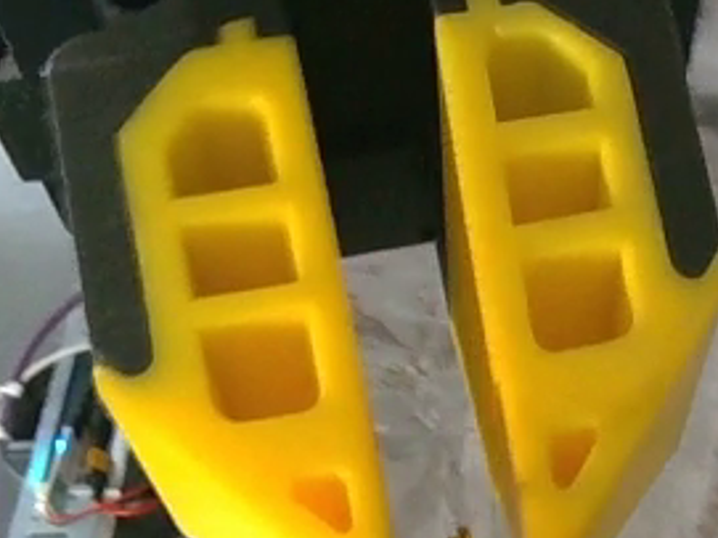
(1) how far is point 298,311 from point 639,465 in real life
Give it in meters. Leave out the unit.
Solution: 0.04
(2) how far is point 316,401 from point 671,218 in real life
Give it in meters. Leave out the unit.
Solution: 0.04
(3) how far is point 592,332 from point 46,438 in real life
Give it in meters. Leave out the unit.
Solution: 0.47
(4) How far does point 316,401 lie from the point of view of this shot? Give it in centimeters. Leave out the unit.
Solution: 11
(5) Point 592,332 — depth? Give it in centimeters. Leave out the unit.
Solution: 11
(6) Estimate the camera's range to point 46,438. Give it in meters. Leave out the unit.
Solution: 0.53
